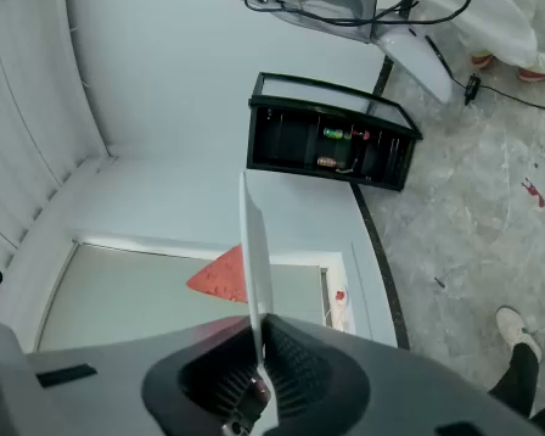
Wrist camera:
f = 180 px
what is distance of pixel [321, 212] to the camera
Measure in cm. 146.4 centimetres
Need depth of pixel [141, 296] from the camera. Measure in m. 0.996 metres
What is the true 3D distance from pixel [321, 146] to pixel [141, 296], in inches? 62.6 inches
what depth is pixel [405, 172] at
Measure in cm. 108.6 centimetres
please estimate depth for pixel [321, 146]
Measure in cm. 121.8 centimetres
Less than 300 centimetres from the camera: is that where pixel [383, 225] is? yes
